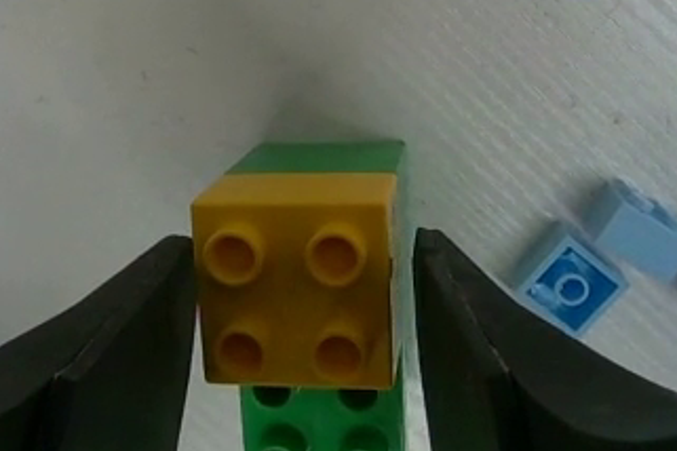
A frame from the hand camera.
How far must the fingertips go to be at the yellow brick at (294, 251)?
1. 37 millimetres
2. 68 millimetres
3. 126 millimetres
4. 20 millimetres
4. 20 millimetres
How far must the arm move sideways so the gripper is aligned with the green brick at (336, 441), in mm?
6 millimetres right
